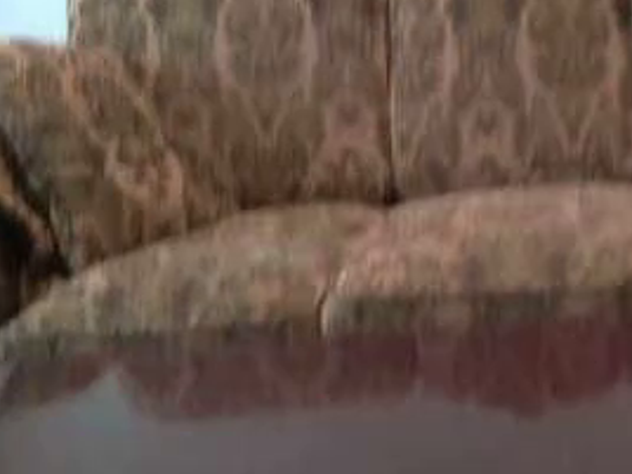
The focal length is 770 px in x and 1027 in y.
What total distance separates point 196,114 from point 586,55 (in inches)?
33.71

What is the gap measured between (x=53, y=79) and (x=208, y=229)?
33.7 cm

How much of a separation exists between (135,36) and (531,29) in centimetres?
88.2

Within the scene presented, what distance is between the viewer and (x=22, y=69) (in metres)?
1.46

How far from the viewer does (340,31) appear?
1.71 metres

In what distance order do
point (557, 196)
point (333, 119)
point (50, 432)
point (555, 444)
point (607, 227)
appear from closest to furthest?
point (555, 444)
point (50, 432)
point (607, 227)
point (557, 196)
point (333, 119)

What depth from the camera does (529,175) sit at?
5.185 ft

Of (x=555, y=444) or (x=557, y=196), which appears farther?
(x=557, y=196)

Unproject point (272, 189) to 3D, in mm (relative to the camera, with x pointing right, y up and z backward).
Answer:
(-86, 77, -1729)

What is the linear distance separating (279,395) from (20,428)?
217mm

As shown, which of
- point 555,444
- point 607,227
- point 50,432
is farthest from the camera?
point 607,227

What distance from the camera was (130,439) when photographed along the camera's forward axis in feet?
2.06

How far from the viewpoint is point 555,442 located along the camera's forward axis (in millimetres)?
496

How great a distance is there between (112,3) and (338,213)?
0.66 meters

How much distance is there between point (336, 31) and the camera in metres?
1.71

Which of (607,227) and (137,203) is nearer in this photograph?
(607,227)

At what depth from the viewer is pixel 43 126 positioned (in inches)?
56.93

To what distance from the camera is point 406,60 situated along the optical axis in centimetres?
167.7

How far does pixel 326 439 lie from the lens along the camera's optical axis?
56.4 cm

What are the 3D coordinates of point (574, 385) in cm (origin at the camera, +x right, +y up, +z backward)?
(20.1, -8.7, -57.3)

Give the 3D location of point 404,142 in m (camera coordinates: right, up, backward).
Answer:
(0.197, 0.154, -1.669)

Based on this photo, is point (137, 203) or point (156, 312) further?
point (137, 203)

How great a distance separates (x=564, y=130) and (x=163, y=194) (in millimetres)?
815
